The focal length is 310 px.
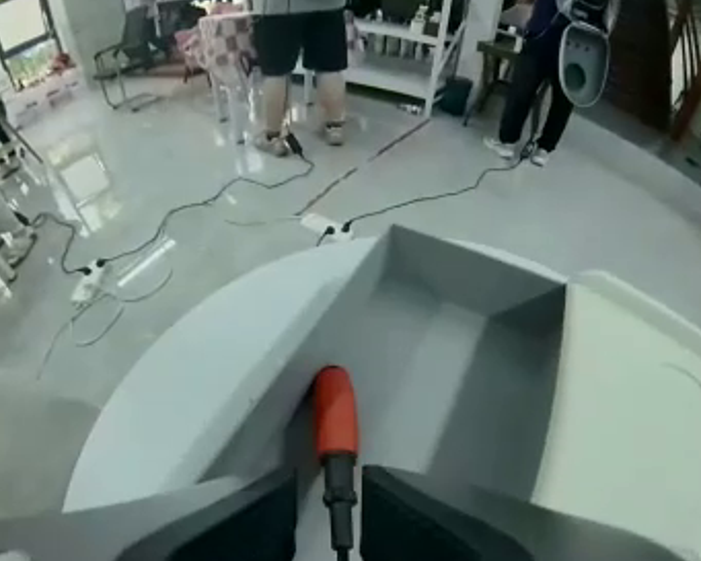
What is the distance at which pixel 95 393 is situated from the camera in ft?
2.555

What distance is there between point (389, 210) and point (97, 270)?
132.7cm

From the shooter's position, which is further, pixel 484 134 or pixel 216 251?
pixel 484 134

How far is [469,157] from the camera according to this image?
1.984m

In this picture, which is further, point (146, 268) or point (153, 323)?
point (146, 268)

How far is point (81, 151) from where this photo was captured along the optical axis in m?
2.005

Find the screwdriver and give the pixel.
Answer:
(331,414)

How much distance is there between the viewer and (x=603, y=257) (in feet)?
4.695

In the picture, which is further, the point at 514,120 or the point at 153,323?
the point at 514,120

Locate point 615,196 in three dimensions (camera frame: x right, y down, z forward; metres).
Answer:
(1.979, -0.680, 1.951)

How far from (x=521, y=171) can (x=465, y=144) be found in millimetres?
431

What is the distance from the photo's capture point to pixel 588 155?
236.0 centimetres

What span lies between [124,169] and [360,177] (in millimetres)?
1528

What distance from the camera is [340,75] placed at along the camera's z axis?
5.413ft

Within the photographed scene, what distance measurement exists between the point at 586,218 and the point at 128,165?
291.1 centimetres

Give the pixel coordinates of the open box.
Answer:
[504, 387]

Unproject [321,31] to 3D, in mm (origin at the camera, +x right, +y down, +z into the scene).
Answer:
(-133, -1300, 1421)

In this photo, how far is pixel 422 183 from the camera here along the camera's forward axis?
66.46 inches

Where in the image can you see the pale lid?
(642, 395)

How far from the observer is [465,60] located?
7.642 feet

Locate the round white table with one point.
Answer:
[181,409]
